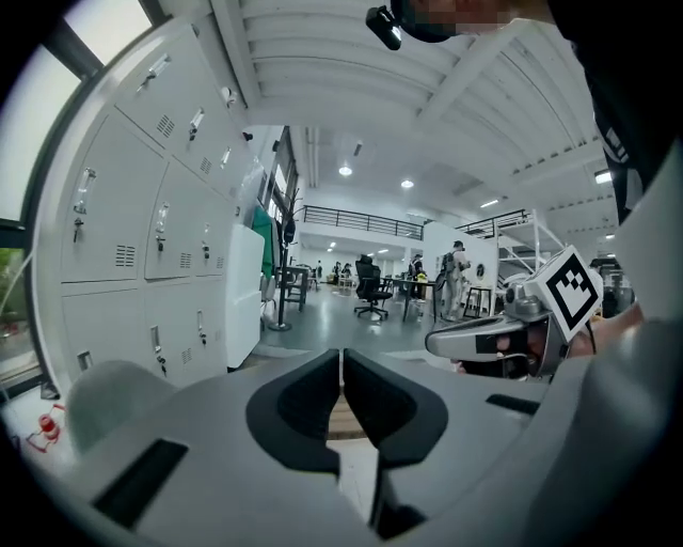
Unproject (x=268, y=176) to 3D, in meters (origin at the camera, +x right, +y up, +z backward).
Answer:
(-1.184, 1.564, -2.333)

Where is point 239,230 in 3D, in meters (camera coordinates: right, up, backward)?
(-0.667, 0.273, -0.961)

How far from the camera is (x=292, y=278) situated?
2841mm

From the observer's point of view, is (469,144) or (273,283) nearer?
(469,144)

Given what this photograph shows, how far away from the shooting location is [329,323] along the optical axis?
7.598 feet

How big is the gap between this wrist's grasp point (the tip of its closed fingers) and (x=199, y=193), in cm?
89.5

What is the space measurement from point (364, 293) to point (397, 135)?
236.5cm

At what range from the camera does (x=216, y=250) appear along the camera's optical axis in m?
0.785

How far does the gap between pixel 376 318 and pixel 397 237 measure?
11.906ft

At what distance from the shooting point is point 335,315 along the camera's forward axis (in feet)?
8.995

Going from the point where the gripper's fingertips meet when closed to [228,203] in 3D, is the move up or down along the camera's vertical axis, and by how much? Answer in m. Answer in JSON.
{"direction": "up", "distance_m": 0.469}

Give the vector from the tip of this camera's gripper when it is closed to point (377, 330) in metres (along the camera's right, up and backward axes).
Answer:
(0.521, -0.792, -2.086)

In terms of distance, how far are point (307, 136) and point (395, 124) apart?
3680 millimetres

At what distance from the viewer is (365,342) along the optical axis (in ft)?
5.810

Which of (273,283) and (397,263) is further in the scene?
(397,263)

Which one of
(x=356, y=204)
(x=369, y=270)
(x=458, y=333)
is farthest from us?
(x=356, y=204)

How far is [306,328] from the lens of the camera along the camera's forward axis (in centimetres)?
200.9

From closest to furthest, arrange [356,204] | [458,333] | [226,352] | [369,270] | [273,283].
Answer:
[458,333] → [226,352] → [273,283] → [369,270] → [356,204]

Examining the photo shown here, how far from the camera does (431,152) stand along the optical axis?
161.7cm

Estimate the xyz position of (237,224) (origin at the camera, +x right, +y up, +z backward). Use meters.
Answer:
(-0.683, 0.309, -0.954)

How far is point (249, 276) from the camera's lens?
1.169 meters

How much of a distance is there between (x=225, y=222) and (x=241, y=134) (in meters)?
0.588

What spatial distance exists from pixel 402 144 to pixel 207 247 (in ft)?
7.286

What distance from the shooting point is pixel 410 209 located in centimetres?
553.7

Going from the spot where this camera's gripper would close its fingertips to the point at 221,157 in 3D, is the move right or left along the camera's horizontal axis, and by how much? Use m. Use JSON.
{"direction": "left", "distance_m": 0.642}

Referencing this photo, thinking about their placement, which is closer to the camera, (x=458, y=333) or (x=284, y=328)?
(x=458, y=333)

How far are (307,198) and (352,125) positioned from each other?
434.3cm
